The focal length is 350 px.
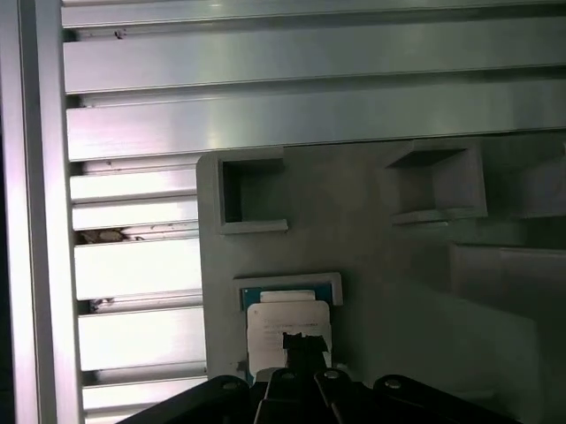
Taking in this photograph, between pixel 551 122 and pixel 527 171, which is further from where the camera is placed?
pixel 551 122

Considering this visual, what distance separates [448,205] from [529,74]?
10.8 centimetres

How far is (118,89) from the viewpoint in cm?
20.2

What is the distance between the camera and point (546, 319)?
13.6 cm

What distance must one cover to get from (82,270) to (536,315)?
0.739ft

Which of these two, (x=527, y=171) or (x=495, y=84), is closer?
(x=527, y=171)

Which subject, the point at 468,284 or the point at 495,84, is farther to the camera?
the point at 495,84

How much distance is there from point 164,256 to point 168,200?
33 mm

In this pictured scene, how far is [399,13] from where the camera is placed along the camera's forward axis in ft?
0.694

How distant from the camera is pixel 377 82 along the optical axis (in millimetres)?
209

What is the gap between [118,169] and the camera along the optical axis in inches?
8.00

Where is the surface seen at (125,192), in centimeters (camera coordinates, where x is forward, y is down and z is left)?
(20.1, -1.4, 9.1)

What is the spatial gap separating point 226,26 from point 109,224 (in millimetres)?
136

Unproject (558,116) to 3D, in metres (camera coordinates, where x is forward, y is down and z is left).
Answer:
(0.212, -0.061, -0.169)

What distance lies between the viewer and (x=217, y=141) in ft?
0.666

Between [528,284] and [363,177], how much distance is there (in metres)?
0.094

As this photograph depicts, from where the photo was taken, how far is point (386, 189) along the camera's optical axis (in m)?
0.200

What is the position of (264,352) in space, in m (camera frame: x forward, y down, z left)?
(0.177, 0.069, 0.009)

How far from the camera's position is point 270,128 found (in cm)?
20.4

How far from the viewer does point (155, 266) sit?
199mm

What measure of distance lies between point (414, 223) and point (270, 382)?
113 millimetres
